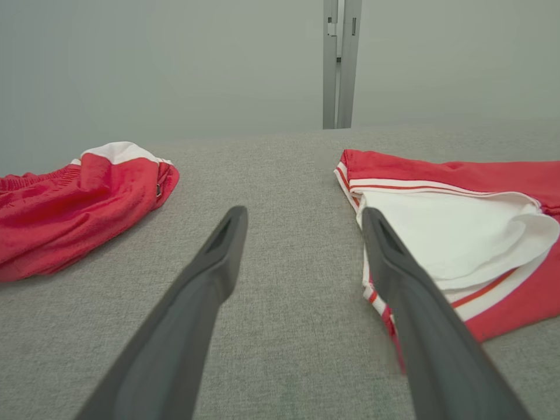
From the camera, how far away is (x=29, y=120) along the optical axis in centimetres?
71.8

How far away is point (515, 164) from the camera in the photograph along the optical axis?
0.29 meters

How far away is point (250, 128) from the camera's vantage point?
2.484ft

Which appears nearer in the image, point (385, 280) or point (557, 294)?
point (385, 280)

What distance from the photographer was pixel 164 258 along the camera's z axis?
24.2 centimetres

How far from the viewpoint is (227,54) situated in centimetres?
64.8

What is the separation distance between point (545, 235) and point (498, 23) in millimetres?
692

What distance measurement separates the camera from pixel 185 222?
27.5cm

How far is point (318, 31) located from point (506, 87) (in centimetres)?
53.2

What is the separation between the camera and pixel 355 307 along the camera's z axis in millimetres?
195

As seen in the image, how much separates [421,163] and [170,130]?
2.150 feet

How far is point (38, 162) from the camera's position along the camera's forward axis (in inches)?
31.01

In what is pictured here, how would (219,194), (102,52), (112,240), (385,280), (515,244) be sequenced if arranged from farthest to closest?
(102,52) → (219,194) → (112,240) → (515,244) → (385,280)

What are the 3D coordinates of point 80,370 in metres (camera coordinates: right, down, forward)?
(-0.124, 0.100, 0.181)

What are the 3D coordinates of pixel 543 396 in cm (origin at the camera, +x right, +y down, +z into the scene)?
(14.9, 10.6, 14.8)

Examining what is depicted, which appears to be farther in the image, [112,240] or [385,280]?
[112,240]

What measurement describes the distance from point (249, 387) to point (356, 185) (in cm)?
19.4

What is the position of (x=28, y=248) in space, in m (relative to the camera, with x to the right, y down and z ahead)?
(-0.190, 0.029, 0.220)

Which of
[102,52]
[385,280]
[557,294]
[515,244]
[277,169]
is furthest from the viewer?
[102,52]

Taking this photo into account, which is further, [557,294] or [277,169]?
[277,169]

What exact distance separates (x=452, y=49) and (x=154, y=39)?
69.9 cm

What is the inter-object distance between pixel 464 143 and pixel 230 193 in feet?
1.04

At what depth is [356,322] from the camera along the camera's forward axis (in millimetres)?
187
